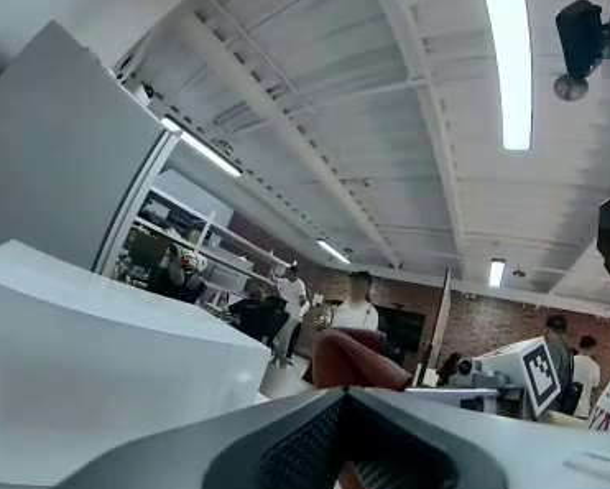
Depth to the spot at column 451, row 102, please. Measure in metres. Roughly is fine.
1.66 m

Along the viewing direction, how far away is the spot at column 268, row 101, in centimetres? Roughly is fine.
238 cm

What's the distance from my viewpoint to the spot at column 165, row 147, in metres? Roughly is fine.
0.78 m

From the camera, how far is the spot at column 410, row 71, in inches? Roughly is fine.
55 in

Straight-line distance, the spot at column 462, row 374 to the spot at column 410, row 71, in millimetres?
1842 mm

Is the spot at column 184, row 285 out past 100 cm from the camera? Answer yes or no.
yes

